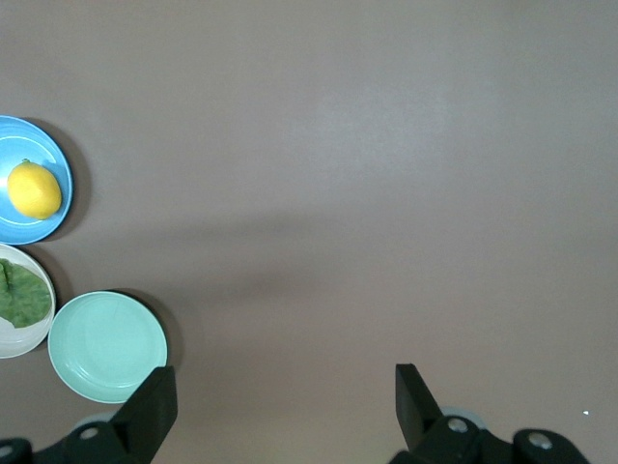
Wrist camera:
Operator: How much jaw opening does the lemon require?
Robot: It's about 69 mm across.
Operator: Distance of the dark green wrinkly lettuce leaf from the lens?
Robot: Its depth is about 613 mm.
Operator: What's the straight distance from the blue plate at (24, 140) over to the lemon at (33, 188)?
Robot: I'd say 91 mm.
